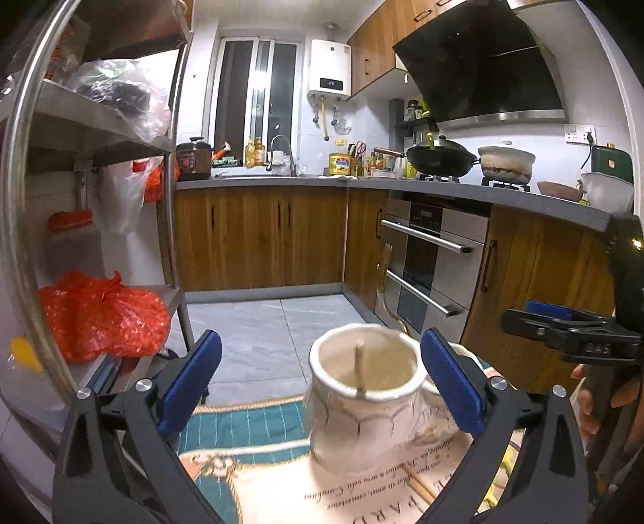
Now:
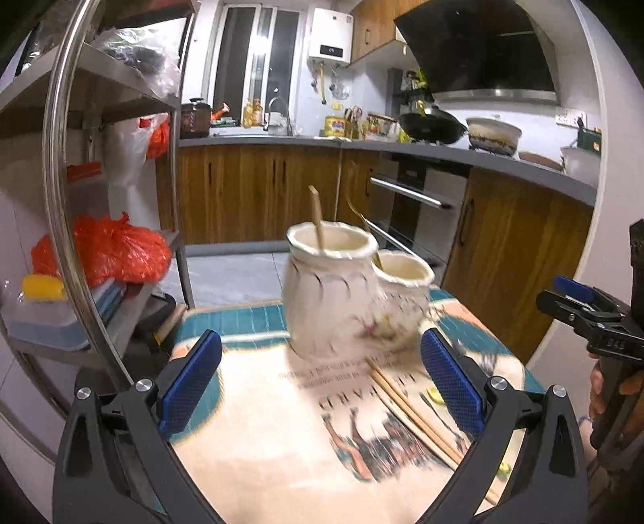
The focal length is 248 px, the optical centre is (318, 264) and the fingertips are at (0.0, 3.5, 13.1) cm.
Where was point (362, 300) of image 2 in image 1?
[406, 425]
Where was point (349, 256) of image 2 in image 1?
[395, 394]
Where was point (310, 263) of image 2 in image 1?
[345, 404]
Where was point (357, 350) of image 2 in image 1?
[393, 458]
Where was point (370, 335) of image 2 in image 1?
[409, 444]
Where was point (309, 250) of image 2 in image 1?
[344, 391]
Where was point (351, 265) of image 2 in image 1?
[397, 402]
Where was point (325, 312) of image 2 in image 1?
[361, 448]
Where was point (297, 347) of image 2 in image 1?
[324, 463]
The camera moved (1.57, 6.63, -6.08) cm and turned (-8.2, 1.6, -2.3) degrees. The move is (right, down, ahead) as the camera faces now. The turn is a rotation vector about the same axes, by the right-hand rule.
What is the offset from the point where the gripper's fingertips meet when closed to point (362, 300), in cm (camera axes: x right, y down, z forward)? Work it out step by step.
Match in image 1: (406, 425)
Lens distortion: too large to triangulate
Depth by eye: about 22.2 cm
Right of the camera = (x - centre x) * depth / focal length = (362 - 318) * 22.2 / 248 = 3.9 cm
Down from the camera = (y - centre y) * depth / focal length = (300 - 264) * 22.2 / 248 = 3.2 cm
Offset = (right, down, depth) - fingertips = (3.9, 3.2, 22.2) - (0.0, 3.5, 13.1) = (3.9, -0.3, 9.1) cm
Would the fingertips close on that exact spot? no
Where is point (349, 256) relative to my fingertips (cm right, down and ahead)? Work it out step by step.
Match in image 1: (395, 394)
Lens distortion: too large to triangulate
Depth by eye: about 19.9 cm
Right of the camera = (x - centre x) * depth / focal length = (349 - 318) * 19.9 / 248 = 2.5 cm
Down from the camera = (y - centre y) * depth / focal length = (256 - 264) * 19.9 / 248 = -0.6 cm
Offset = (right, down, depth) - fingertips = (2.5, -0.6, 19.9) - (0.0, 3.5, 13.1) = (2.5, -4.1, 6.8) cm
Would the fingertips close on that exact spot? no
